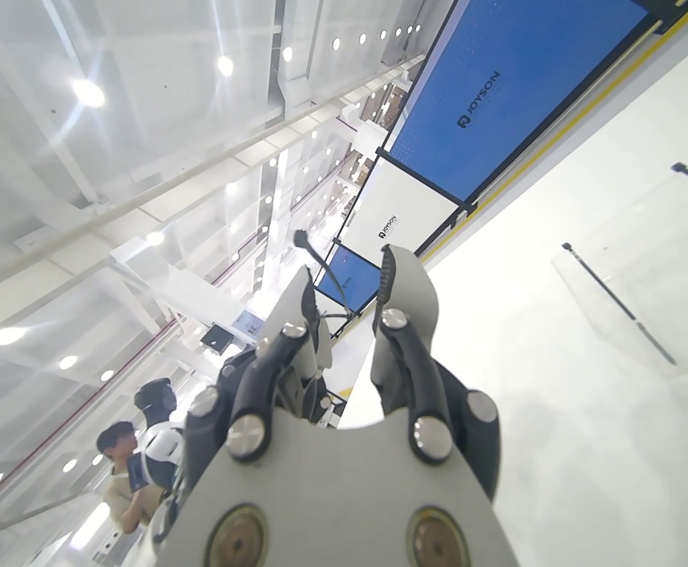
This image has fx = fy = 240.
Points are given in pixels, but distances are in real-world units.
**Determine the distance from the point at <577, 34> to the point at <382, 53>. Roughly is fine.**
Best guess: 6.5m.

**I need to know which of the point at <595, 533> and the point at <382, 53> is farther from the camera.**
My answer is the point at <382, 53>.

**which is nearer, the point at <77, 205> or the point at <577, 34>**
The point at <577, 34> is the nearer one.

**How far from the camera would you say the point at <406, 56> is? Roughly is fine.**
It's 6.7m away.

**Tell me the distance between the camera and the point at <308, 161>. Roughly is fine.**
It's about 6.2m away.

